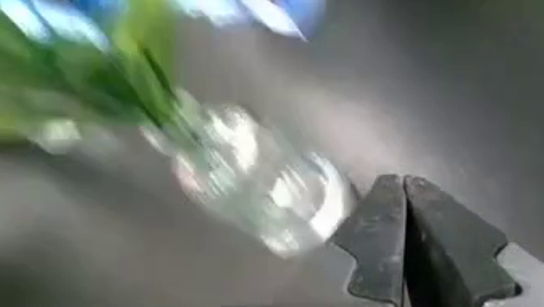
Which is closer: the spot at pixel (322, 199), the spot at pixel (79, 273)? spot at pixel (322, 199)
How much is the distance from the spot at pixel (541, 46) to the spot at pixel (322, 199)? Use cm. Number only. 16.7
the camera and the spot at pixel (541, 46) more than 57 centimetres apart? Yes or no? no
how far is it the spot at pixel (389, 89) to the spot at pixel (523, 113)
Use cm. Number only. 9.7
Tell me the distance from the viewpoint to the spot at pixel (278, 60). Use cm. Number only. 44.2
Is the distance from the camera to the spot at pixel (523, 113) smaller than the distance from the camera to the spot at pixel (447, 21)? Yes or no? yes
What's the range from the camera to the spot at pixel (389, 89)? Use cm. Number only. 35.7
